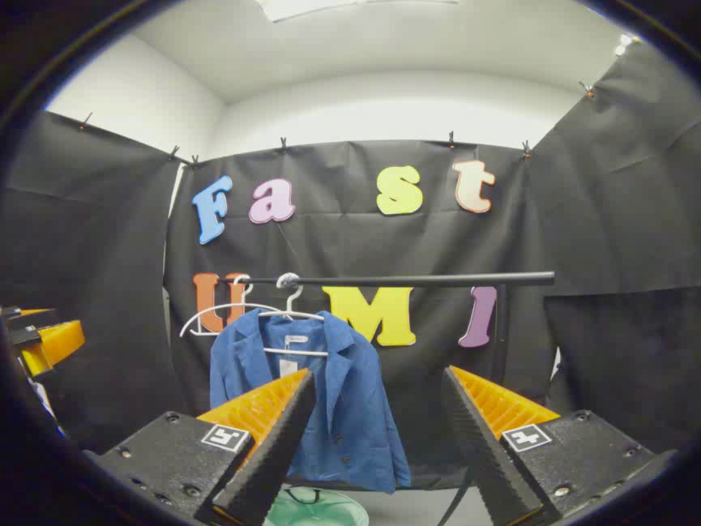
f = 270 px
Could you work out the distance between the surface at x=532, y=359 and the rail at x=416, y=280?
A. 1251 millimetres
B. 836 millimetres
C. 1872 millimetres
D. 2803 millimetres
B.
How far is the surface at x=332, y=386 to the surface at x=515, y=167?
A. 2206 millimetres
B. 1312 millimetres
B.
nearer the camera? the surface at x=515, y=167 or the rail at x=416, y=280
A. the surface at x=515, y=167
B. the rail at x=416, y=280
B.
